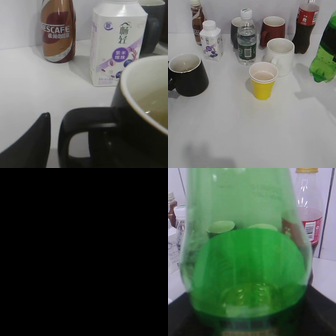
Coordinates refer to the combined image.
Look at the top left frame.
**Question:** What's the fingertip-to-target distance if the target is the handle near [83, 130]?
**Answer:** 3.1 centimeters in a straight line.

